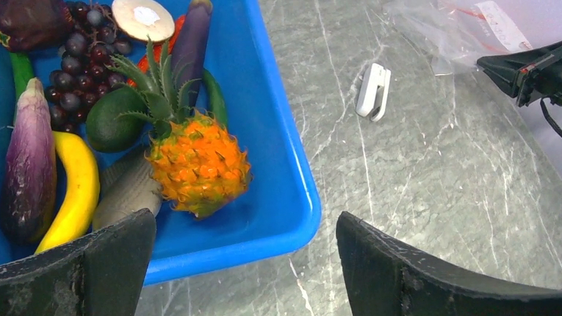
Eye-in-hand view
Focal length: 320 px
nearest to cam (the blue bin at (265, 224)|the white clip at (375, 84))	The blue bin
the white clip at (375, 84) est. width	45 millimeters
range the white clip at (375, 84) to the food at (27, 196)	498 millimeters
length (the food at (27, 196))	147 millimeters
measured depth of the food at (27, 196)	292 millimeters
